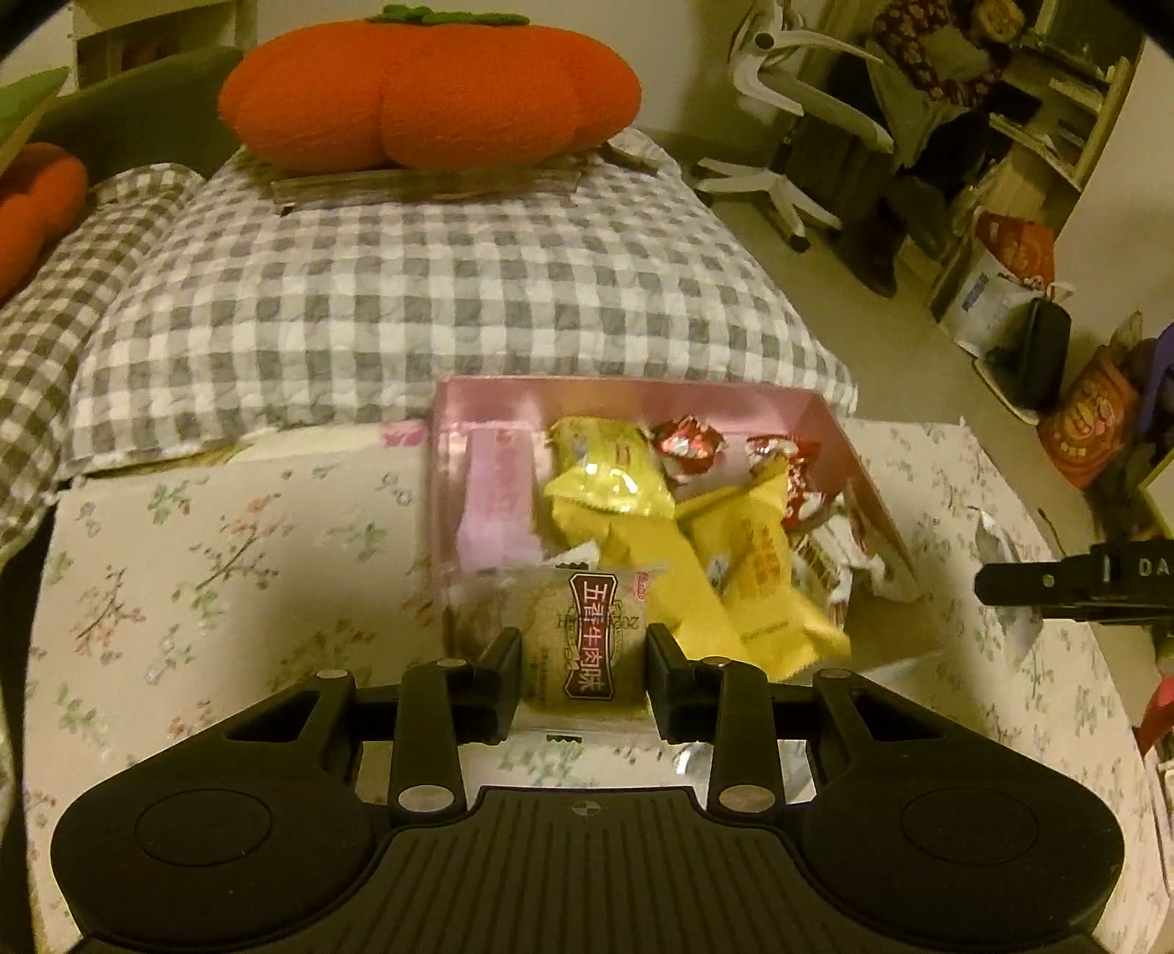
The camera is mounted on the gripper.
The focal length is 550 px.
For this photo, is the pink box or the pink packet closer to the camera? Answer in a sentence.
The pink packet is nearer.
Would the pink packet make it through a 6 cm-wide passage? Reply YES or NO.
YES.
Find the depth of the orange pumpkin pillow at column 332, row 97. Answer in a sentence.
Its depth is about 25.5 cm.
